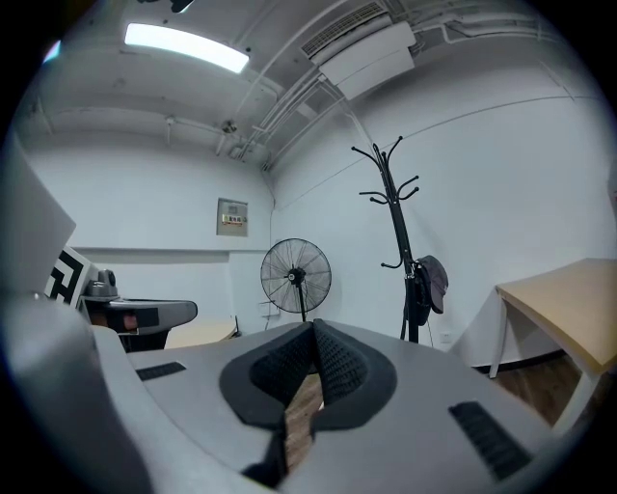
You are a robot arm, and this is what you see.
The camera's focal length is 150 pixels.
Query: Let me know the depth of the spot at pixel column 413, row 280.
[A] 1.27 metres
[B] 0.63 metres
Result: B
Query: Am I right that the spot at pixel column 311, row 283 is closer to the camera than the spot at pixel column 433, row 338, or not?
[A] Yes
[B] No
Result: B
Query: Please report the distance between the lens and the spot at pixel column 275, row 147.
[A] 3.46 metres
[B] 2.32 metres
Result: B
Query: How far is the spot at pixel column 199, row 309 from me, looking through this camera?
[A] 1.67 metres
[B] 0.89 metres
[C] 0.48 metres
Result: A
